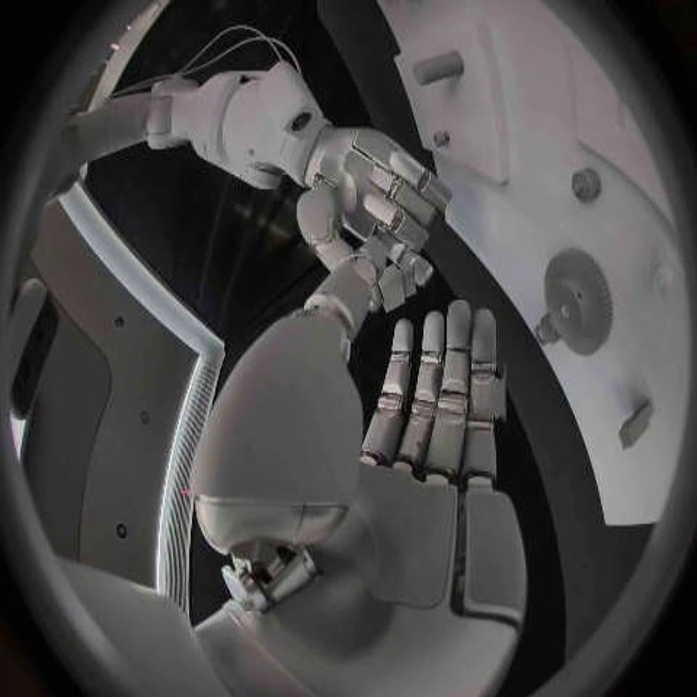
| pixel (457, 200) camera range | 23.1 cm. |
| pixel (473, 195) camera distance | 18.5 cm. |
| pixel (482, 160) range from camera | 12.3 cm. |
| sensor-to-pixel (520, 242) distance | 13.8 cm. |
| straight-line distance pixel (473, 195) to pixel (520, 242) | 8.3 cm. |
